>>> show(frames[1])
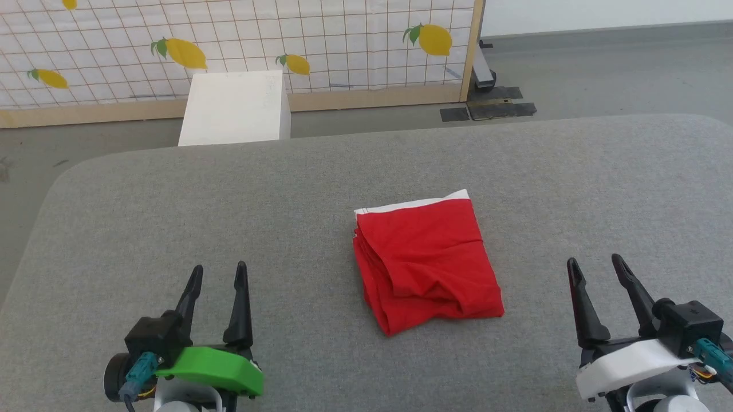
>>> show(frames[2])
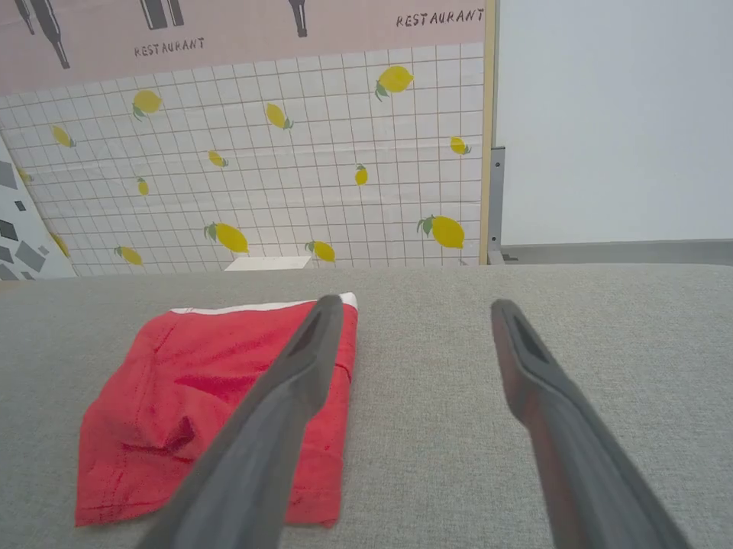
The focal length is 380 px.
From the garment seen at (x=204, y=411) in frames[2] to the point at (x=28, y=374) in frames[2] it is 25.2 cm.
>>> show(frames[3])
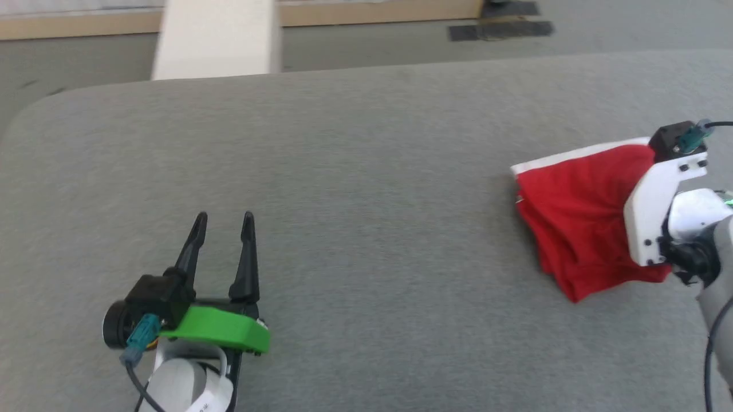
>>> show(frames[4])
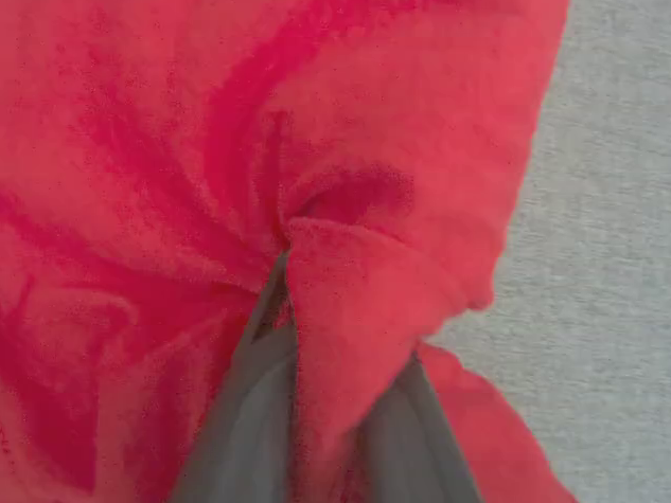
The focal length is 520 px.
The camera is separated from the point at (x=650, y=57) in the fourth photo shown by 18.6 cm.
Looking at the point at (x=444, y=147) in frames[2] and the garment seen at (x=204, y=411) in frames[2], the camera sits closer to the garment seen at (x=204, y=411) in frames[2].
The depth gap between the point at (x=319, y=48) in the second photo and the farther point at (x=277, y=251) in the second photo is 26.8 cm.
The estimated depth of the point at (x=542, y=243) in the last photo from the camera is 17.1 cm.
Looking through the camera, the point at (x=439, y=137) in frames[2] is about 83.0 cm away.
